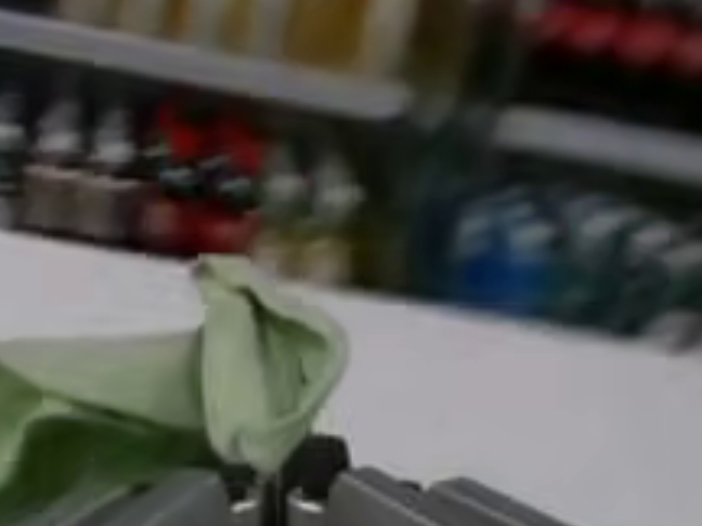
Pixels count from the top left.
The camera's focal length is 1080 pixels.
Query: How far from the camera would you say the point at column 658, row 235 is? (Unit: m)
Result: 1.5
Query: How far from the camera would you say the point at column 586, row 134 is? (Unit: m)
Result: 1.4
Query: How far from the camera would you say the point at column 417, row 105 is? (Unit: m)
Result: 1.3
